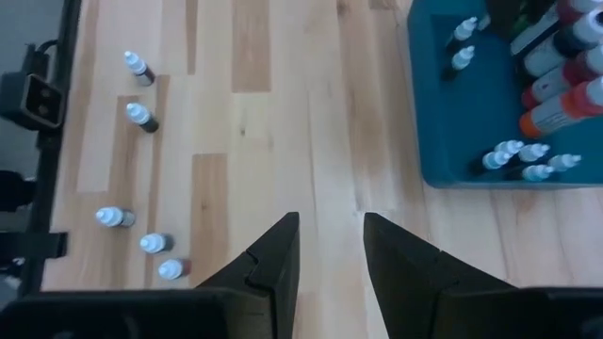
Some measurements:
Someone meant to say 'the right one' of the red-bodied bottle at <580, 70> and the white bottle cap at <171, 269>, as the camera sees them, but said 'the left one' by mistake. Which did they intend, the red-bodied bottle at <580, 70> or the white bottle cap at <171, 269>?
the red-bodied bottle
A mislabeled point sits on the white bottle cap at <171, 269> although it was supposed to mark the red-bodied bottle at <580, 70>. Is the mistake an offset to the right or left?
left
If the photo were rotated 90 degrees clockwise, which would be further right: the white bottle cap at <171, 269> or the red-bodied bottle at <580, 70>?
the red-bodied bottle
